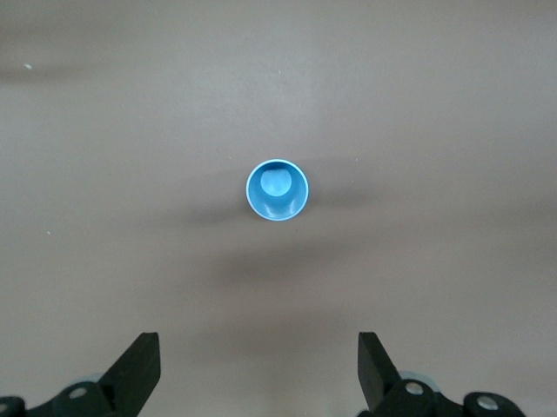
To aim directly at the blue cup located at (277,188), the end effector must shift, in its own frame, up.
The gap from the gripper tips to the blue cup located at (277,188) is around 37.4 cm.
